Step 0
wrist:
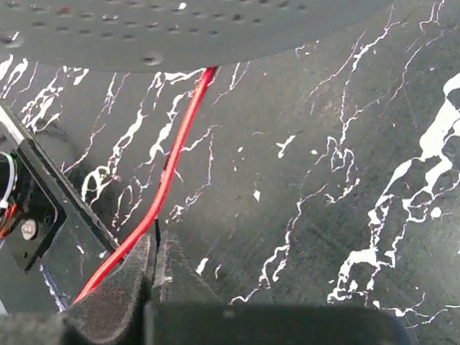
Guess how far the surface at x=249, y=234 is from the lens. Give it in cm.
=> 26.8
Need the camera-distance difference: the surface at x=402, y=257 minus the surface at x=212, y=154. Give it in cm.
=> -7.8
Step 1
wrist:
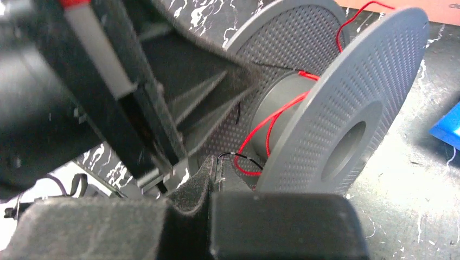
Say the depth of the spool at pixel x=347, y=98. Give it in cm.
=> 12.0
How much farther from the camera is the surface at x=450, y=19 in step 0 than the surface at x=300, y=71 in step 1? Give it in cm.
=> 5.5
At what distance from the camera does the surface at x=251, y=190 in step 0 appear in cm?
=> 27.5
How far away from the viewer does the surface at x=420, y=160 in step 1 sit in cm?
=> 24.2
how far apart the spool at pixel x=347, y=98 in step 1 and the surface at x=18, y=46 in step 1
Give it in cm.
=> 13.3
